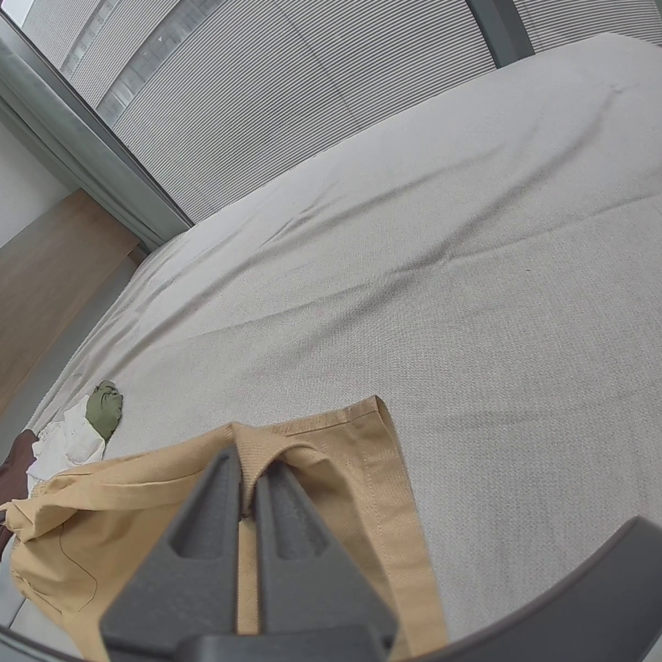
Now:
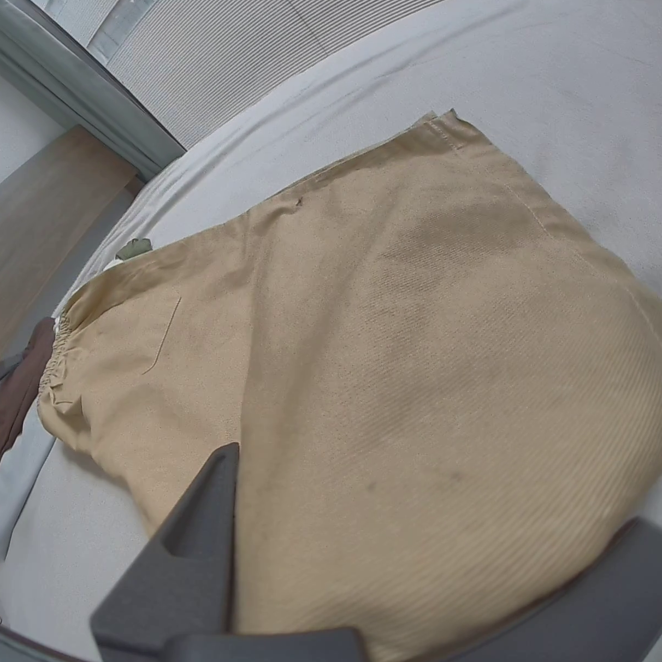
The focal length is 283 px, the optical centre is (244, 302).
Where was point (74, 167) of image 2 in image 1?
[73, 237]
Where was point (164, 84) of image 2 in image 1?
[169, 154]
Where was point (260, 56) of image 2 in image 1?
[270, 132]
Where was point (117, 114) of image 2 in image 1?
[119, 184]
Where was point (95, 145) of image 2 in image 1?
[97, 211]
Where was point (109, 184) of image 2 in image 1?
[109, 254]
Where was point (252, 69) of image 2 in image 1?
[262, 146]
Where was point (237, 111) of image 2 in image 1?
[244, 189]
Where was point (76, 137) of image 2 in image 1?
[79, 202]
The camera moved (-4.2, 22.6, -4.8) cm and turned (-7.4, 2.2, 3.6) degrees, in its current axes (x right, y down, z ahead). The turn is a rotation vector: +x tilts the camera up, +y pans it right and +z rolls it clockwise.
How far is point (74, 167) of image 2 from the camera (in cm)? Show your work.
Same point in image 1: (73, 237)
Lens distortion: too large to triangulate
Depth by eye: about 105.8 cm
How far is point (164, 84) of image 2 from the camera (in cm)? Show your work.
Same point in image 1: (169, 154)
Lens distortion: too large to triangulate
Depth by eye: about 103.0 cm
